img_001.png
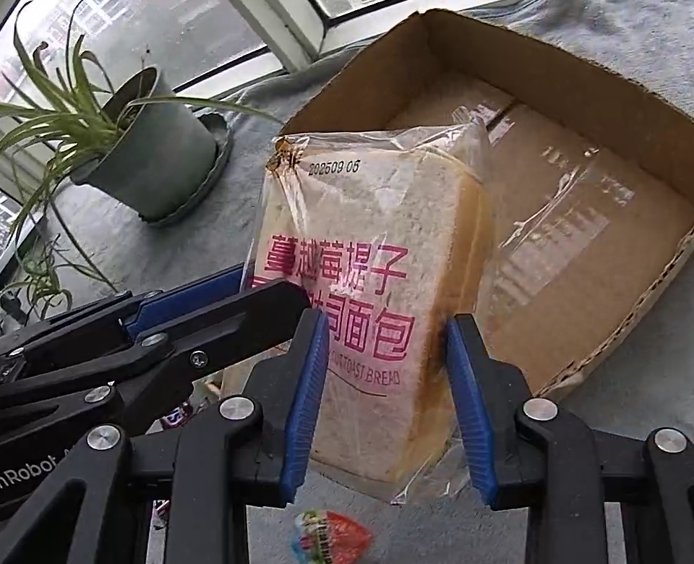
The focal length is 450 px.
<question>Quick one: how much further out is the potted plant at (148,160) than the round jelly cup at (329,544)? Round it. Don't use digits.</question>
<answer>seven inches</answer>
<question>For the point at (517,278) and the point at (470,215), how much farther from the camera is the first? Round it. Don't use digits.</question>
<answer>five inches</answer>
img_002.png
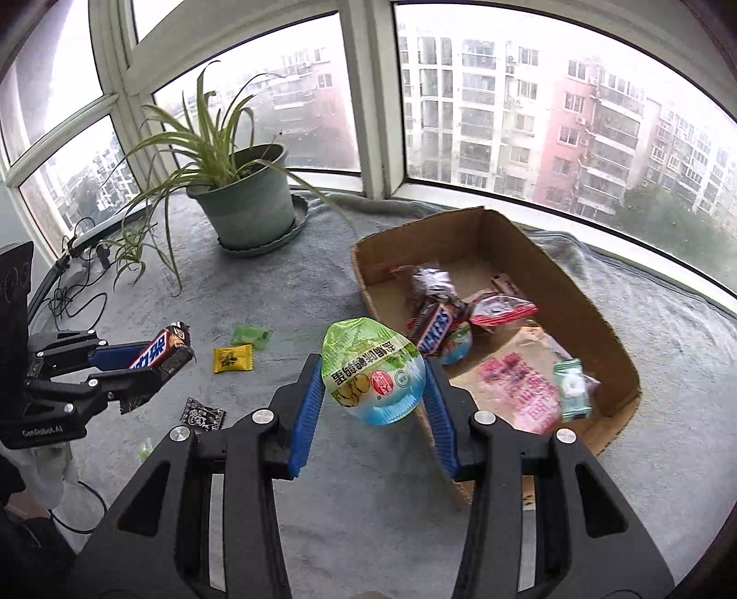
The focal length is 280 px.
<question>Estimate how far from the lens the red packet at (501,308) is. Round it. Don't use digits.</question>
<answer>eight inches</answer>
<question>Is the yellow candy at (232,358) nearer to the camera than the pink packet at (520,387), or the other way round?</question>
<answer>the pink packet</answer>
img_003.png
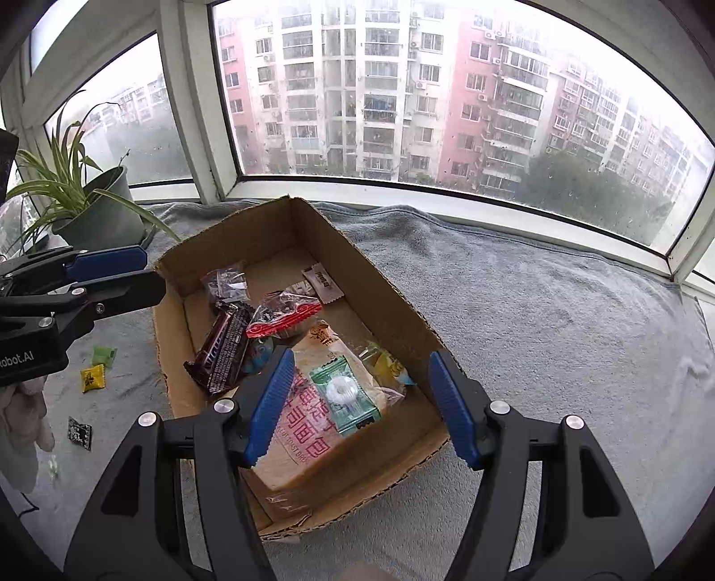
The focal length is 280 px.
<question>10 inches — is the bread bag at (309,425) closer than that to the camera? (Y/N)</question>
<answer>Y</answer>
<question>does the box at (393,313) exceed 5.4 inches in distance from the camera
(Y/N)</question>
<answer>Y</answer>
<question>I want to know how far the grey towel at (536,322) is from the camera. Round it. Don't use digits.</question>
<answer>ten inches</answer>
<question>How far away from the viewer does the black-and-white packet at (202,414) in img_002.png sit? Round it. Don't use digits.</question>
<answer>nine inches</answer>
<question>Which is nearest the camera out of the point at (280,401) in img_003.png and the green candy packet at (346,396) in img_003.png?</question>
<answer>the point at (280,401) in img_003.png</answer>
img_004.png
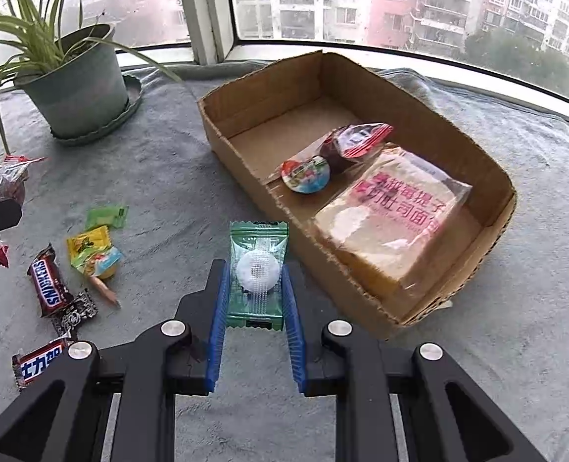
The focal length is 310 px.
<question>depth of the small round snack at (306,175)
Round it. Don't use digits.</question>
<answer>ten inches</answer>
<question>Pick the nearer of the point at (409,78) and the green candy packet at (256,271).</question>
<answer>the green candy packet at (256,271)</answer>
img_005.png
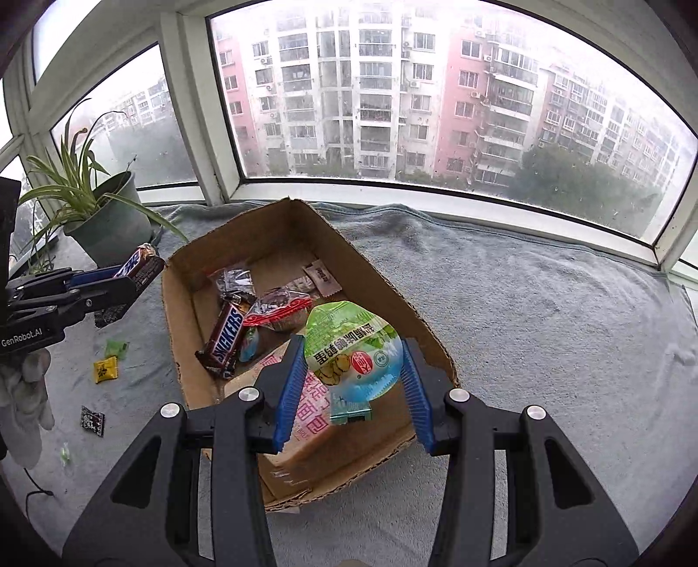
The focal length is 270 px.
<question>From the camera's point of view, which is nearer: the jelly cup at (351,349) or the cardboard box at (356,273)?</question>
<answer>the jelly cup</answer>
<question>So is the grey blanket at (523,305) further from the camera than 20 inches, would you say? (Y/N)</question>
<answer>N</answer>
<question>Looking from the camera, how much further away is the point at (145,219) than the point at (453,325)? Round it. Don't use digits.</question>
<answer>three inches</answer>
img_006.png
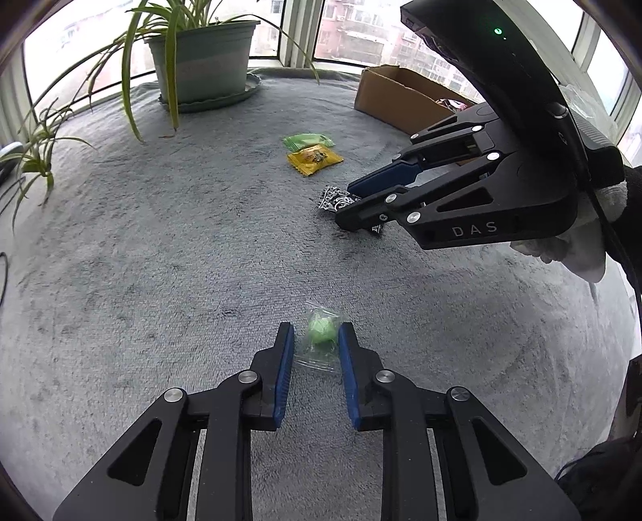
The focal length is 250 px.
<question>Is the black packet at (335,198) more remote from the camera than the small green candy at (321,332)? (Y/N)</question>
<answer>Y</answer>
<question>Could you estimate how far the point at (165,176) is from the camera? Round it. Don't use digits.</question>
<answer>seven inches</answer>
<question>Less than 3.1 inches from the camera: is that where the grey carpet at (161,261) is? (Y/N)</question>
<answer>N</answer>
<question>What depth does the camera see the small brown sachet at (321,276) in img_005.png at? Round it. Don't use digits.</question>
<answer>eleven inches</answer>
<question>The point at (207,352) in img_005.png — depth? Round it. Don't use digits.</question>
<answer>eight inches</answer>
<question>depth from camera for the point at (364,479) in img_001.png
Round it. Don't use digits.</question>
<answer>five inches</answer>
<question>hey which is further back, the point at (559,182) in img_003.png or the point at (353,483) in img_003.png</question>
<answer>the point at (559,182) in img_003.png</answer>
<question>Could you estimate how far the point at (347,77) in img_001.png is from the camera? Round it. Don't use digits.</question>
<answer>twelve inches</answer>
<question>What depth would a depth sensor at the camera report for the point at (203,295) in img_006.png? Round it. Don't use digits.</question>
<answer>five inches</answer>
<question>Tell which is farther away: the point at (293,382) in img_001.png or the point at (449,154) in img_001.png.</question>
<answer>the point at (449,154) in img_001.png</answer>
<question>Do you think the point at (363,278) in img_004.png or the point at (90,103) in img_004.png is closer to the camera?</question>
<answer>the point at (363,278) in img_004.png</answer>
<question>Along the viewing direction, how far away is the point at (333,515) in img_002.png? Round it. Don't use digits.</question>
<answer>six inches</answer>
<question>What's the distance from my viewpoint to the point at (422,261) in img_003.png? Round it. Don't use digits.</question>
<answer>twelve inches</answer>
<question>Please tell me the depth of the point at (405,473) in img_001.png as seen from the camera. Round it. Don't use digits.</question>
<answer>five inches</answer>
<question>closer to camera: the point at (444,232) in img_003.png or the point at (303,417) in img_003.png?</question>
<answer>the point at (303,417) in img_003.png</answer>
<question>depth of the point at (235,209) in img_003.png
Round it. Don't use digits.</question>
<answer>fourteen inches</answer>
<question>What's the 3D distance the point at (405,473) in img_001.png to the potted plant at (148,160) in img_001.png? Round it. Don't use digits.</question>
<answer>fifteen inches</answer>
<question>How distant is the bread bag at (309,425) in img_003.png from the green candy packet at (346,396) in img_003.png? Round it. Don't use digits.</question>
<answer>one inch</answer>
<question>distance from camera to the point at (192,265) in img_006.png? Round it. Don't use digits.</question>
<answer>five inches</answer>
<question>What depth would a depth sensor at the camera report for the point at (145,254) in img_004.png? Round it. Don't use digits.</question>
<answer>ten inches</answer>
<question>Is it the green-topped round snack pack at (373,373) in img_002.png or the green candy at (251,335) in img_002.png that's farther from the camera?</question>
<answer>the green candy</answer>
